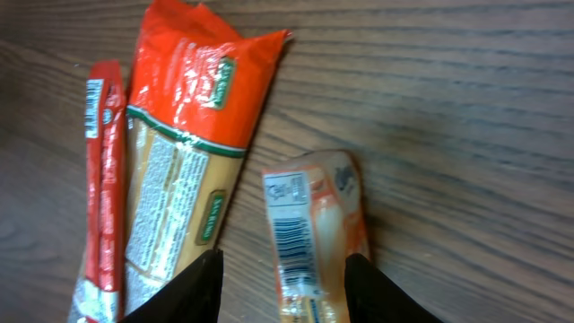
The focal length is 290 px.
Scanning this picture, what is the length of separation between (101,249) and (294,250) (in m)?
0.118

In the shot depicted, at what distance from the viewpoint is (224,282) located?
177 millimetres

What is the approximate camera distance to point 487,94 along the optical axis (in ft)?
0.400

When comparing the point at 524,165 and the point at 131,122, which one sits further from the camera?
the point at 131,122

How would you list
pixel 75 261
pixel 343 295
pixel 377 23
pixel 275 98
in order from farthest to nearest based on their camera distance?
pixel 75 261, pixel 275 98, pixel 377 23, pixel 343 295

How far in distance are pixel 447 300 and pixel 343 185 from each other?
0.077m

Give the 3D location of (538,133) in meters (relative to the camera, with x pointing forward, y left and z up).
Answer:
(0.116, -0.102, 0.011)

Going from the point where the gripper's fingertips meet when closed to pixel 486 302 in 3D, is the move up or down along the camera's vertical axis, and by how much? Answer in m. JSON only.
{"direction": "down", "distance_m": 0.027}

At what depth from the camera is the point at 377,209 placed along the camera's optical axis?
0.141m

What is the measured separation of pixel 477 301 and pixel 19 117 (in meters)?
0.362

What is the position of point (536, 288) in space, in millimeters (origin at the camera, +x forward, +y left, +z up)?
(118, -103, -52)

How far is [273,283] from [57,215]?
200mm

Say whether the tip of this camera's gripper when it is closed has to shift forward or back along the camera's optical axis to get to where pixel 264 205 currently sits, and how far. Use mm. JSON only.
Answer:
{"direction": "forward", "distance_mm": 70}

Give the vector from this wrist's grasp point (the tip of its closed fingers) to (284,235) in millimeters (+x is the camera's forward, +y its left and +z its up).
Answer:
(8, 0, 8)

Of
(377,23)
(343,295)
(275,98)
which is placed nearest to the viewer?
(343,295)

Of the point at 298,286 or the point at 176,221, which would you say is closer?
the point at 298,286

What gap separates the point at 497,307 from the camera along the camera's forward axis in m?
0.123

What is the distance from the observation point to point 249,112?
14.8cm

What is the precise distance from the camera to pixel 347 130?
0.477ft

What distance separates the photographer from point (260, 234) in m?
0.166

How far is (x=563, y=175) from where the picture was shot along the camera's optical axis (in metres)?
0.113

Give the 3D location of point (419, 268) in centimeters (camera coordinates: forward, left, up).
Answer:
(13.4, -6.3, -5.0)

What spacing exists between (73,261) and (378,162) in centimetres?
25.1

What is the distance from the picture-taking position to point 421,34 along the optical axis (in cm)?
13.1

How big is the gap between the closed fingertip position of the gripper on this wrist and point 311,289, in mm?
15

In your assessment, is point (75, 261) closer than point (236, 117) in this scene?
No

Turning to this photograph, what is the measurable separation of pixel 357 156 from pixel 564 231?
86mm
